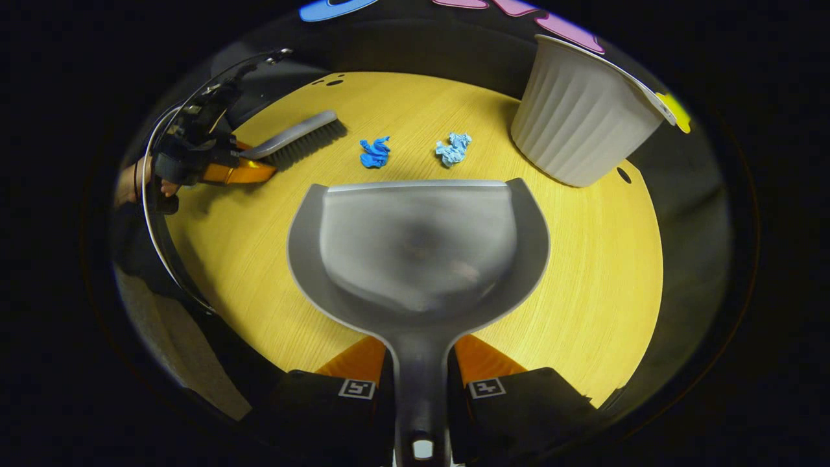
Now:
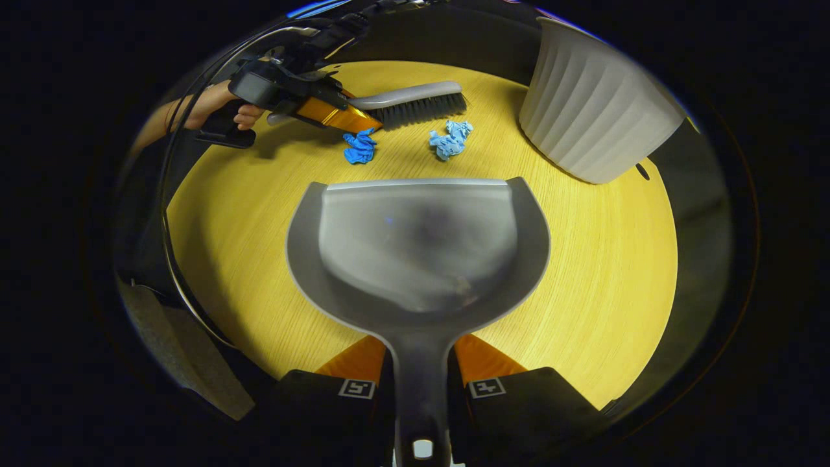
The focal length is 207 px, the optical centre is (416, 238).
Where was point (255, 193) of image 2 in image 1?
[271, 191]
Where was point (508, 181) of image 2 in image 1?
[508, 183]
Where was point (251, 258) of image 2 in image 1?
[268, 250]
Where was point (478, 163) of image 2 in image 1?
[476, 169]
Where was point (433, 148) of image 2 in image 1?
[439, 156]
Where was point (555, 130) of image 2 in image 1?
[543, 138]
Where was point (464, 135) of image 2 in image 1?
[465, 145]
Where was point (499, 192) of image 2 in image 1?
[499, 192]
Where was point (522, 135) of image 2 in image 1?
[513, 146]
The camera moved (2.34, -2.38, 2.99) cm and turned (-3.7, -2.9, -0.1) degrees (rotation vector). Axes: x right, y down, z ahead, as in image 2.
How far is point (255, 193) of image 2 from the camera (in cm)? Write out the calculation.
Match in image 1: (271, 191)
Lens distortion: too large to triangulate
Depth: about 21.8 cm
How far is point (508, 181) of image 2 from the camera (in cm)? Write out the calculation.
Match in image 1: (508, 183)
Lens distortion: too large to triangulate
Depth: about 17.9 cm
